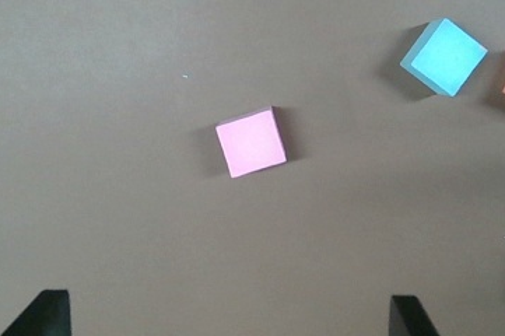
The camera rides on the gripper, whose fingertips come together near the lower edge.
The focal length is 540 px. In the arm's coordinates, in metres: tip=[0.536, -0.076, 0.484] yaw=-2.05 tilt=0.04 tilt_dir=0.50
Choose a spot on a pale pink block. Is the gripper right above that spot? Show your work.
Pale pink block: pixel (249, 139)
Spot straight below the gripper: (268, 149)
Offset right in the image ≈ -0.020 m
Offset up in the image ≈ 0.011 m
Image right, in the arm's axes = (cos(yaw), sin(yaw)) = (cos(-2.05), sin(-2.05)) = (-0.461, -0.887)
Image up, in the arm's axes = (-sin(yaw), cos(yaw)) = (0.887, -0.461)
Move = offset right × image right + offset up × image up = -0.020 × (-0.461, -0.887) + 0.011 × (0.887, -0.461) = (0.019, 0.013) m
Target = tip + move = (0.536, -0.076) + (0.019, 0.013) = (0.555, -0.063) m
Length of the move = √(0.019² + 0.013²) = 0.023 m
Lined up (within 0.02 m)? 0.023 ≥ 0.02, so no
